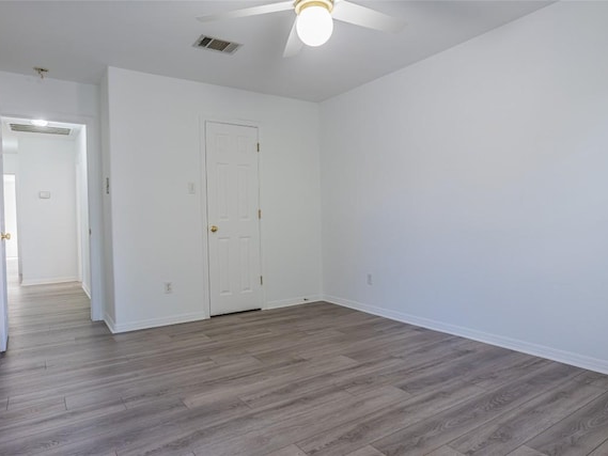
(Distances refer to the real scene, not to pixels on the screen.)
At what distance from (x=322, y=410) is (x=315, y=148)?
3669 millimetres

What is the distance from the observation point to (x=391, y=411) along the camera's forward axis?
86.5 inches

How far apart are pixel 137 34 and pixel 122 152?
119 centimetres

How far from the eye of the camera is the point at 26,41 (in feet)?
10.5

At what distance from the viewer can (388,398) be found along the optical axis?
235 centimetres

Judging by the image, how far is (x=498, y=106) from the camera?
3.23 meters

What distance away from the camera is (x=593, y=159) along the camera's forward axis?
8.84 feet

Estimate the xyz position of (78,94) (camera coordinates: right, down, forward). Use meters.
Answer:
(-2.42, -1.44, 4.19)

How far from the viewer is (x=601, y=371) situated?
269 cm

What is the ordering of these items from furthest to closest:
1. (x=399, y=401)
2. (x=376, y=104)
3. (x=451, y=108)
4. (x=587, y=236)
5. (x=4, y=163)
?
(x=4, y=163), (x=376, y=104), (x=451, y=108), (x=587, y=236), (x=399, y=401)

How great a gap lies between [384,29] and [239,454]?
2510mm

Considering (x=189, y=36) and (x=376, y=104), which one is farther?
(x=376, y=104)

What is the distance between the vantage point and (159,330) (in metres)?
3.90

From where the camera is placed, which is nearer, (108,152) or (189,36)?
(189,36)

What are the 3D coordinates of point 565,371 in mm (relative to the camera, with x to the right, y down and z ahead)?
(1794, 982, 2734)

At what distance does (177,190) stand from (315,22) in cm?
259

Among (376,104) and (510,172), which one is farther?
(376,104)

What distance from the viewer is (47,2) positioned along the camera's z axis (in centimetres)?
264

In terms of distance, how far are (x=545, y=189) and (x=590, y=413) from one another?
1.53 meters

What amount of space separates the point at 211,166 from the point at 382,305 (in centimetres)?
246

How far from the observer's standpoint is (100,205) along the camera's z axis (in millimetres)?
4289

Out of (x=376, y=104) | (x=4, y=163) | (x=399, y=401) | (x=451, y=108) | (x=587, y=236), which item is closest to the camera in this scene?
(x=399, y=401)

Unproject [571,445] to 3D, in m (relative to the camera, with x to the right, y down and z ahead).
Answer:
(1.25, 1.02, 1.87)
